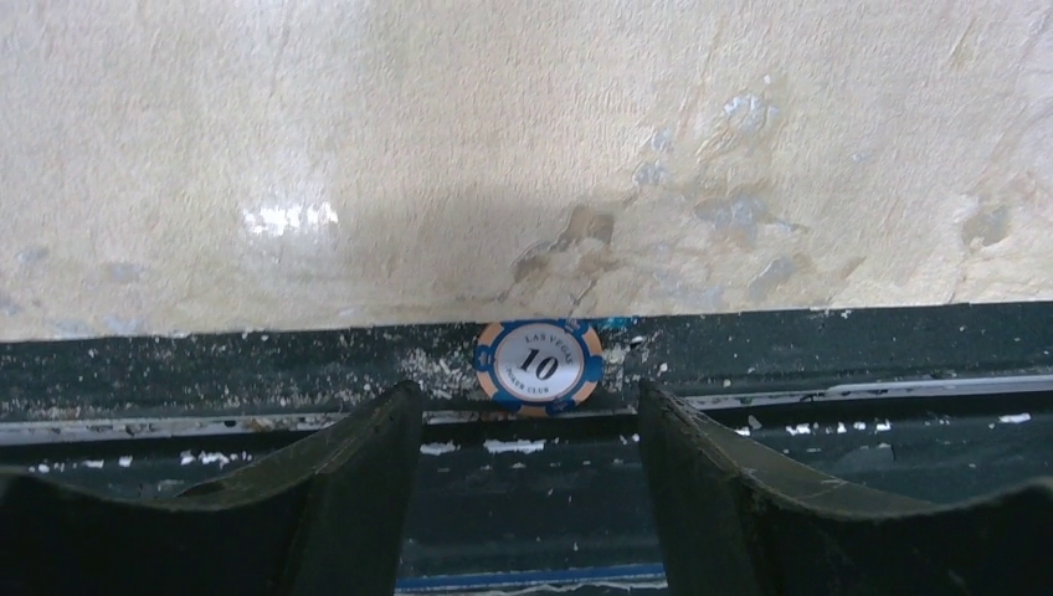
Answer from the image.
the poker chip width: 1.4in
